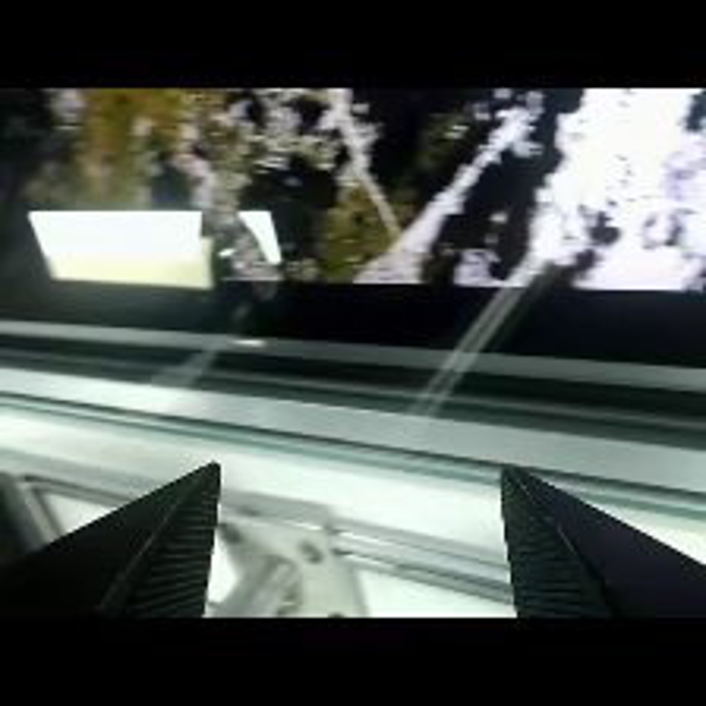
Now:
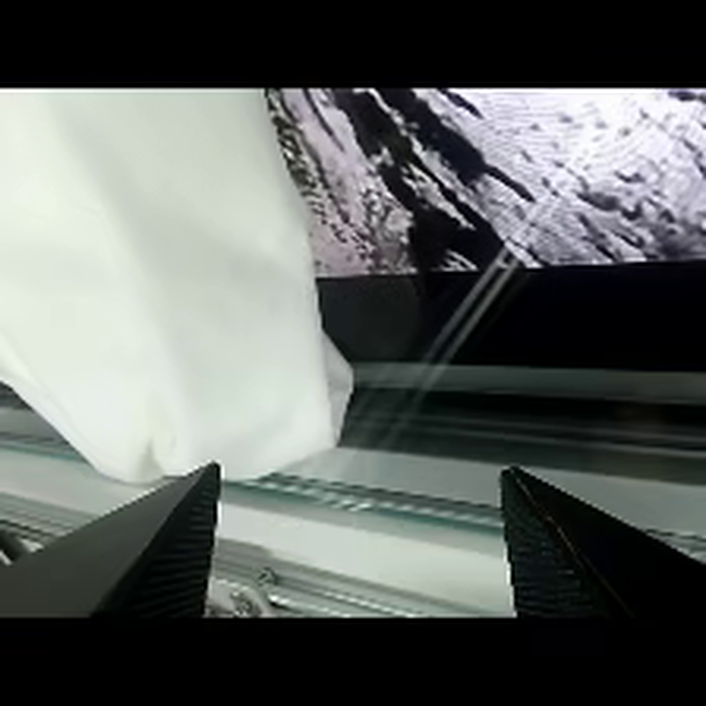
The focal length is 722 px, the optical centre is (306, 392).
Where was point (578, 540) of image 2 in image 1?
on the gripper
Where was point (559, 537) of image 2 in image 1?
on the gripper
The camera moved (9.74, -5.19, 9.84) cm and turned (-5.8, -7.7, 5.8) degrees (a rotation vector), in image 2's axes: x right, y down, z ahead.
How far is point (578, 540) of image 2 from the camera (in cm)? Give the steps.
In image 1: it moves with the camera, so can't triangulate
Depth ≈ 13.6 cm
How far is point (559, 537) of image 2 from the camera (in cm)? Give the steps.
In image 1: it moves with the camera, so can't triangulate
Depth ≈ 13.9 cm
